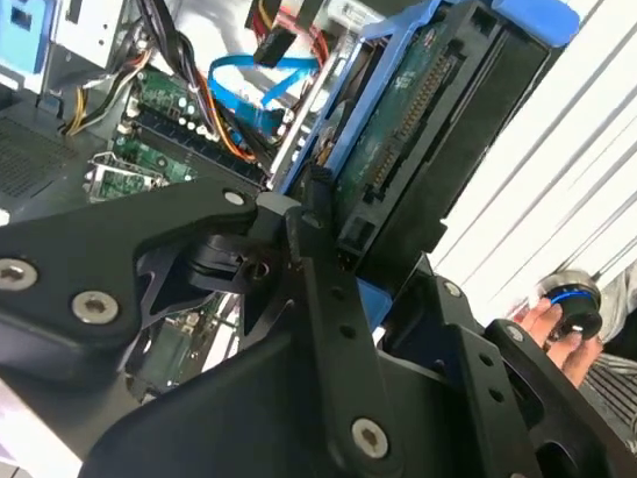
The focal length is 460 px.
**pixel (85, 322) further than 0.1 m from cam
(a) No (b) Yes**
(a)

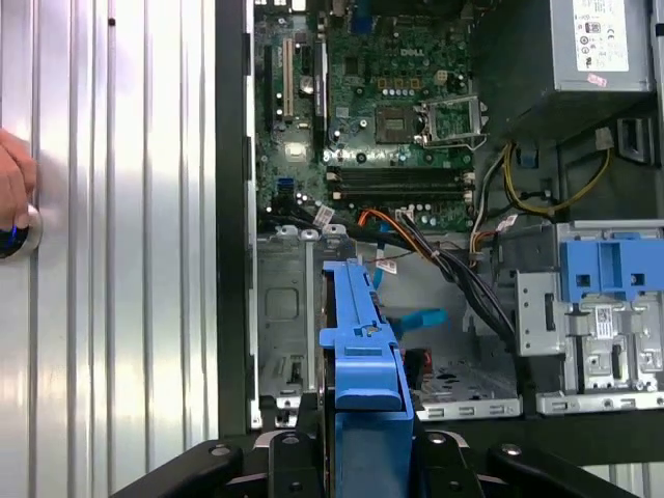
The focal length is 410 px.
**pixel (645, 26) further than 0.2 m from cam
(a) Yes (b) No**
(a)

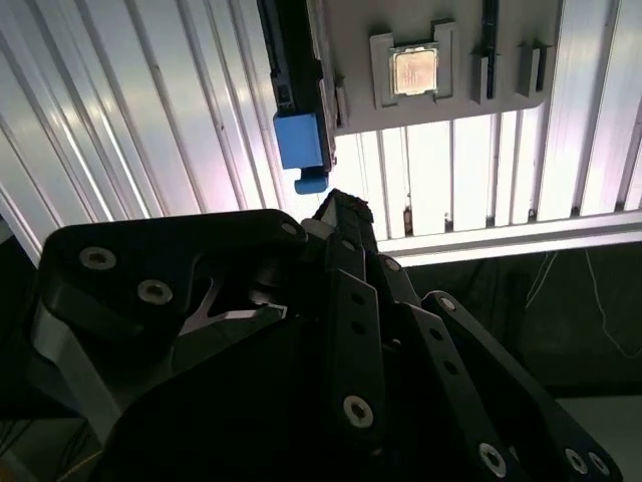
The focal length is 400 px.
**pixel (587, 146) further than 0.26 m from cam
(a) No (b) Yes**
(b)

